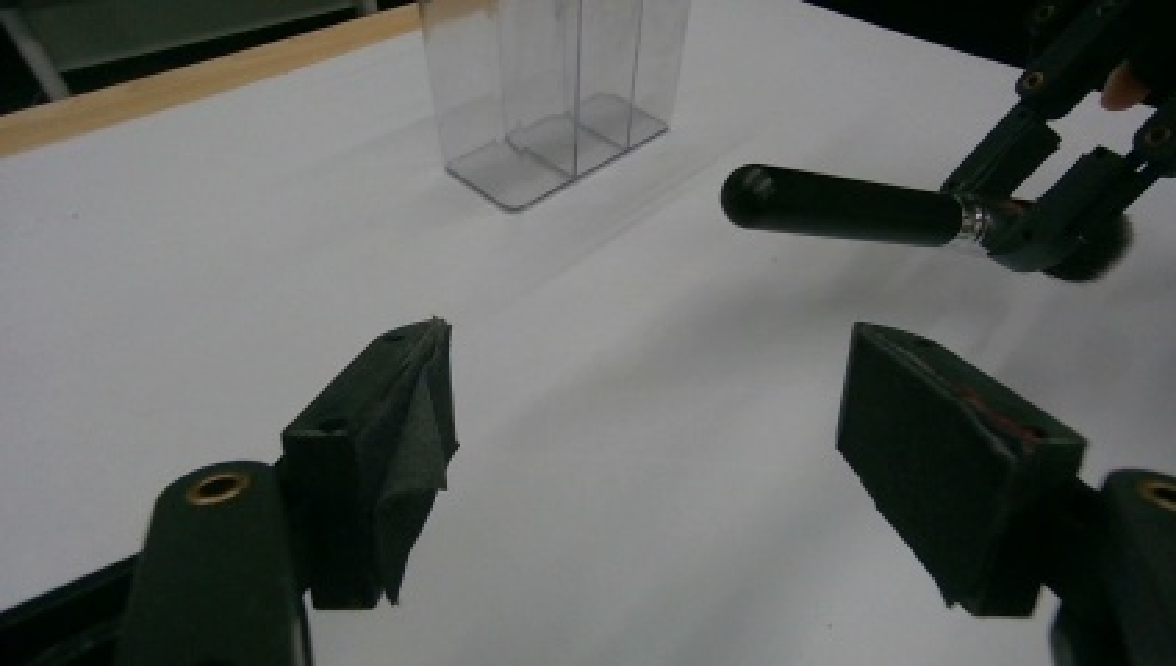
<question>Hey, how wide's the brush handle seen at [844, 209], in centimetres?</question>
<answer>That'd be about 1.5 centimetres.</answer>
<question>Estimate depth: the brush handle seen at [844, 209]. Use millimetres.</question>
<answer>160 millimetres or so.</answer>
